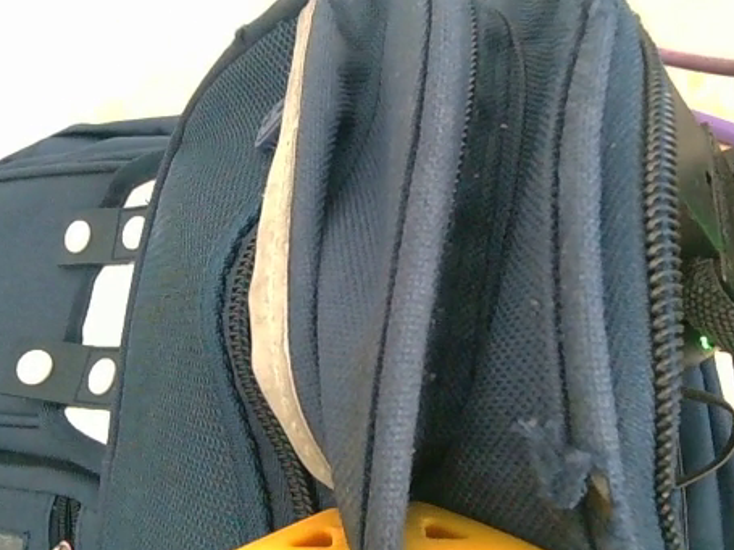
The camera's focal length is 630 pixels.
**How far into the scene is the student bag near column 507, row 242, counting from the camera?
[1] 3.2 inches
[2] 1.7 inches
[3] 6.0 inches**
1

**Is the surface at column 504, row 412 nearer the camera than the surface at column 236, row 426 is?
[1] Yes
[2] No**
1

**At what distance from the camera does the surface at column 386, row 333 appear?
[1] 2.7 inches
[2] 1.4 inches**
1

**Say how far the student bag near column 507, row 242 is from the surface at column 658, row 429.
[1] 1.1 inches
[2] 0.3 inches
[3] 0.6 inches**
1

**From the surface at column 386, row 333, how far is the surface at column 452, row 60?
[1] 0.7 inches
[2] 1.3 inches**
2

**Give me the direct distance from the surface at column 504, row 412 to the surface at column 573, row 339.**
0.5 inches

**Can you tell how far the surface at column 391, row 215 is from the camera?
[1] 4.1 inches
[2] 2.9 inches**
2

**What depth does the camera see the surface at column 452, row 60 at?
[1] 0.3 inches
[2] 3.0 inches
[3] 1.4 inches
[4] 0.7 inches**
2

